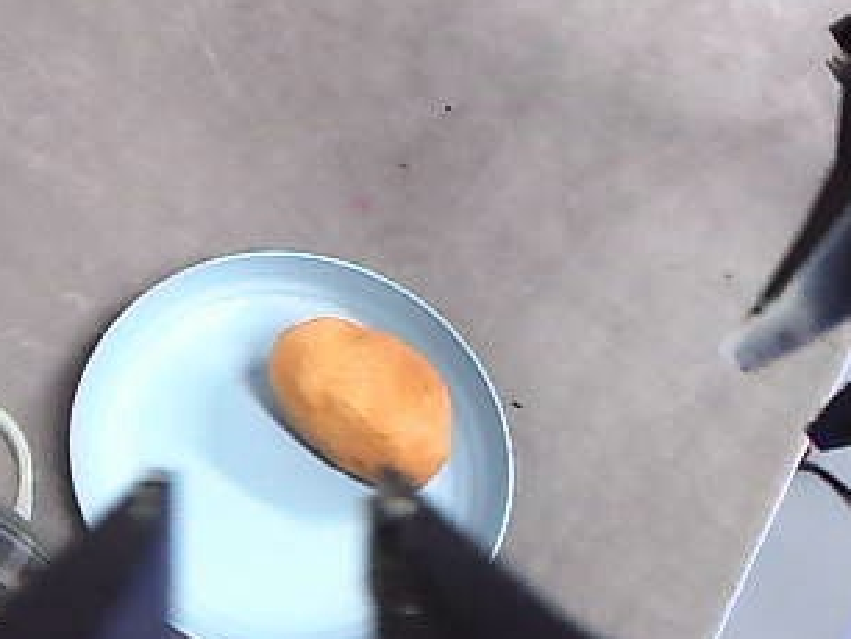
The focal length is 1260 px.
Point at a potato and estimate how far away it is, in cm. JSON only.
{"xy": [357, 390], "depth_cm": 54.1}
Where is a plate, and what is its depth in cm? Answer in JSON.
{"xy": [173, 393], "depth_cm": 58.4}
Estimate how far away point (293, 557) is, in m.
0.554
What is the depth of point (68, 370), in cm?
58.4
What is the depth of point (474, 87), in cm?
70.8
